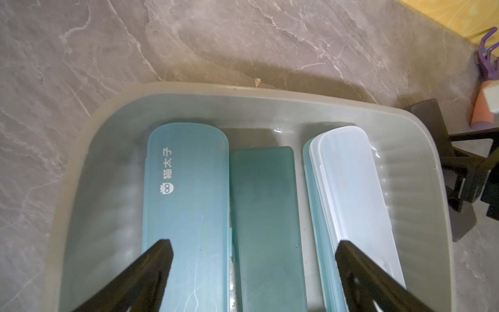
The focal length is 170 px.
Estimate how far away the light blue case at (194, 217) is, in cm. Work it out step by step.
Real size ≈ 7.4 cm
Endpoints: (143, 217), (229, 217)
Size in pixels = 229 - 143 = 86 px
Distance = focal length × real size / size in pixels = 170 × 7.4 / 86 = 14.6 cm
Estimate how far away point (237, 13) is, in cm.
21.8
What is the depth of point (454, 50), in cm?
35.0
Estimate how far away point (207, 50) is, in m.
0.203
